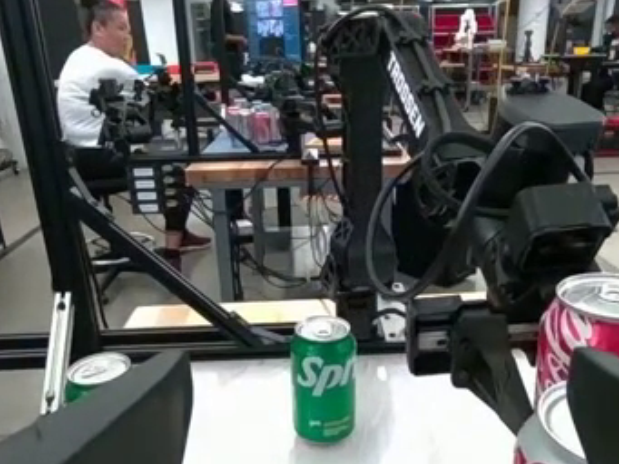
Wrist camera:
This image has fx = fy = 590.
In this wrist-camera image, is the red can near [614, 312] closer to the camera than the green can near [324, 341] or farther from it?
closer
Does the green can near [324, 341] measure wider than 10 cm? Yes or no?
No.
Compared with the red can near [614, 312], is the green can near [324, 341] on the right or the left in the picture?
left
